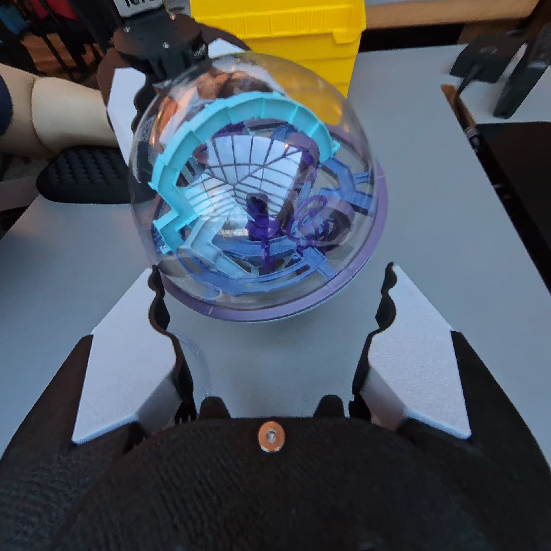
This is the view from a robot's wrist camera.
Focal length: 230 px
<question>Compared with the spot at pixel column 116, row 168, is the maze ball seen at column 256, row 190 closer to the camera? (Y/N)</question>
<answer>Y</answer>
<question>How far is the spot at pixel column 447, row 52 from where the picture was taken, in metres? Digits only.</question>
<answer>0.432</answer>
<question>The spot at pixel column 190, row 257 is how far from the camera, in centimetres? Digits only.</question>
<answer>11.6</answer>
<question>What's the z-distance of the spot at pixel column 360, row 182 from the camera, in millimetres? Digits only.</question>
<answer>119</answer>
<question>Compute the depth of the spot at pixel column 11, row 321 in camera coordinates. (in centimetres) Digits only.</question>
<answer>22.6</answer>
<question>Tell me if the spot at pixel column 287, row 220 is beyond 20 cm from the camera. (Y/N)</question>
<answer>N</answer>
